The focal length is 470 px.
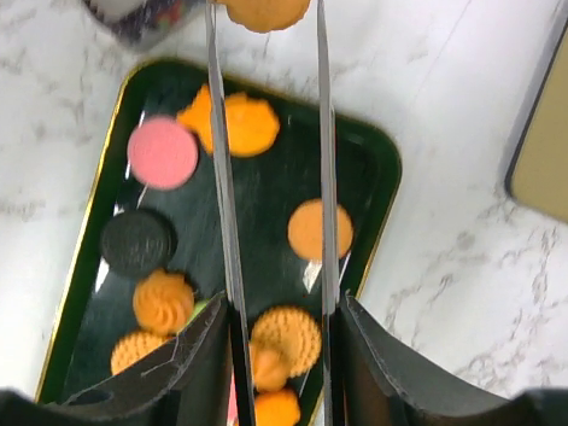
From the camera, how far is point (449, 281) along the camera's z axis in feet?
1.087

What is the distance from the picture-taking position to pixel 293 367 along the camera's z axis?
31.5 centimetres

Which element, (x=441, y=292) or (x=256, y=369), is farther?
(x=441, y=292)

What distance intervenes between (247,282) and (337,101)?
0.136 m

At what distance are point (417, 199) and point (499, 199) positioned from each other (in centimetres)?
5.9

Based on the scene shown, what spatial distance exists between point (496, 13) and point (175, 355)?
1.047 feet

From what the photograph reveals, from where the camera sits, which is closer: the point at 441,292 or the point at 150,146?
the point at 150,146

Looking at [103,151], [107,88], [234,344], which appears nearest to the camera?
[234,344]

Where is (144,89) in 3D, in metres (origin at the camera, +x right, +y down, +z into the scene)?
(-0.089, -0.078, 0.305)

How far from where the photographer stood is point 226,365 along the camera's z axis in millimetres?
121

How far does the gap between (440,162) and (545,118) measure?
0.077 m

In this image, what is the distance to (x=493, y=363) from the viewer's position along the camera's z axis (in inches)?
13.30

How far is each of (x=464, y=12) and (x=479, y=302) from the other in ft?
0.650

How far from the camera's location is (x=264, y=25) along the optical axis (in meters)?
0.203

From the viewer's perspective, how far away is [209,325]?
11.4 centimetres

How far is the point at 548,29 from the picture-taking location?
31.9 cm

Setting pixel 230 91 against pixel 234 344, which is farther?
pixel 230 91

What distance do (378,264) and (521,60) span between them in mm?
168

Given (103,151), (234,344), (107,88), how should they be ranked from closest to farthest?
1. (234,344)
2. (103,151)
3. (107,88)

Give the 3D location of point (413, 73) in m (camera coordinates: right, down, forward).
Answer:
(0.086, -0.093, 0.318)

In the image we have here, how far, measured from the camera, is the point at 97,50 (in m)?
0.310

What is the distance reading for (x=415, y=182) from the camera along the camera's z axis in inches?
12.77

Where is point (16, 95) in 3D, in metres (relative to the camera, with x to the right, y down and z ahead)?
(-0.174, -0.076, 0.311)
